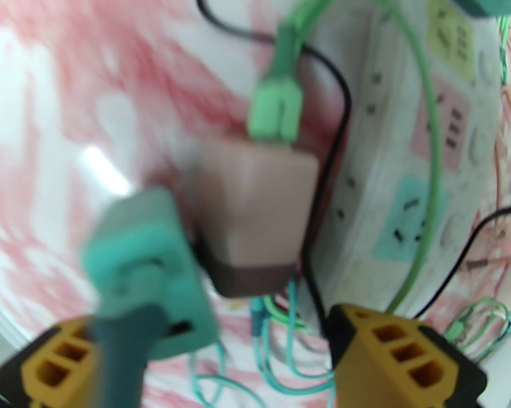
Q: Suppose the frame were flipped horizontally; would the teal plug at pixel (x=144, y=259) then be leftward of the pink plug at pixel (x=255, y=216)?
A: no
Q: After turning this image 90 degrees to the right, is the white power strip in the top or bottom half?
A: bottom
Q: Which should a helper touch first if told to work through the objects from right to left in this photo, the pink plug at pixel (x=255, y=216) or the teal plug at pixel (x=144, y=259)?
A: the pink plug
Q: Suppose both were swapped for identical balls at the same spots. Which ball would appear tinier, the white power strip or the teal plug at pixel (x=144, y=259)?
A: the white power strip
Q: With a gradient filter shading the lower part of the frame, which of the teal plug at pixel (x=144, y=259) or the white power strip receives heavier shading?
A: the teal plug
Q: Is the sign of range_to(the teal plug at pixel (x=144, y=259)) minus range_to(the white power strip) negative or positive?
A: negative
